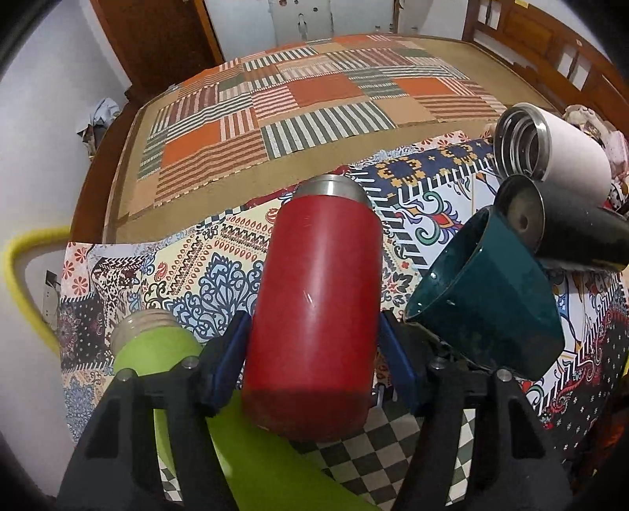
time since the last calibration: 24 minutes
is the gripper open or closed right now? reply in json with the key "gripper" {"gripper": "open"}
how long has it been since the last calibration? 24 minutes
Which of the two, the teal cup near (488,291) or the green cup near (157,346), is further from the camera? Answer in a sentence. For the teal cup near (488,291) versus the green cup near (157,346), the deeper object is the green cup.
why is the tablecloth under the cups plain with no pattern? it isn't plain, it's covered in a busy patchwork of different patterns.
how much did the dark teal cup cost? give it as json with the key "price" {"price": "can't tell from the photo"}
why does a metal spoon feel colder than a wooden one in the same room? metal conducts heat away from your hand faster than wood does.
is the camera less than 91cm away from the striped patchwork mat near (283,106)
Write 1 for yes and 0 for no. 1
